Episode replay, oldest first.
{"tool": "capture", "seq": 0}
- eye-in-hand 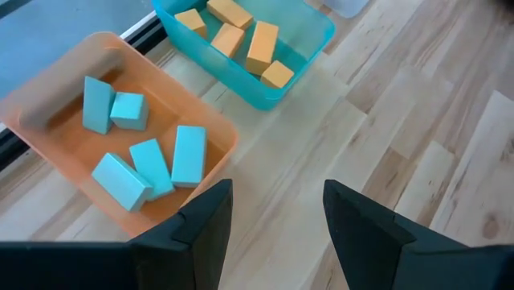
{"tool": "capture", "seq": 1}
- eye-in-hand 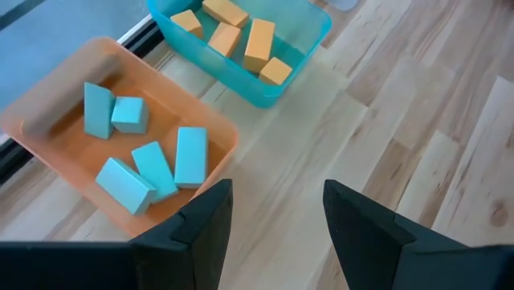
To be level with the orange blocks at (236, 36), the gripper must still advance 27 cm.
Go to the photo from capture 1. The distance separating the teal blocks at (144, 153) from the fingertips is 21 cm.
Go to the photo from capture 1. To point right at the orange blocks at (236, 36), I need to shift 4 cm left and 8 cm up.
